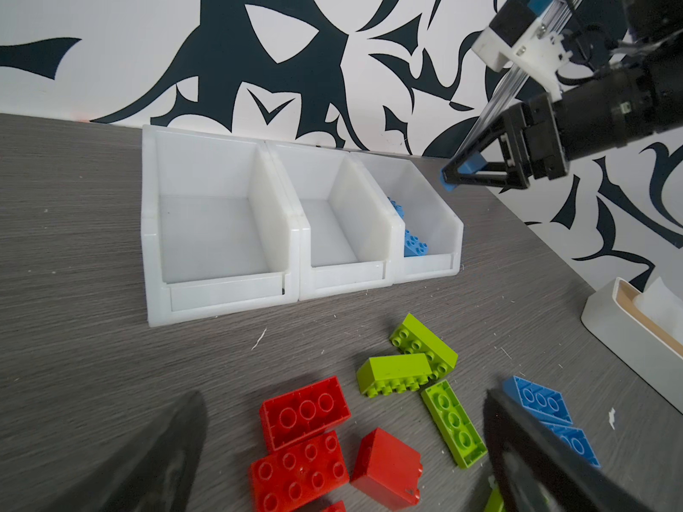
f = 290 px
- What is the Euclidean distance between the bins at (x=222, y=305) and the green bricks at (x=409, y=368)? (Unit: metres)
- 0.175 metres
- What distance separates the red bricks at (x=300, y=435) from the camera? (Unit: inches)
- 8.4 inches
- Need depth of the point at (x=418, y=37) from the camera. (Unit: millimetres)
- 545 millimetres
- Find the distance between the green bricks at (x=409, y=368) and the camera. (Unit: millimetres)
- 270 millimetres
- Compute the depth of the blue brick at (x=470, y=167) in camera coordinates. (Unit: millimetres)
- 289 millimetres
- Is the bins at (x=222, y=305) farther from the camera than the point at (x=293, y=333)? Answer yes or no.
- No
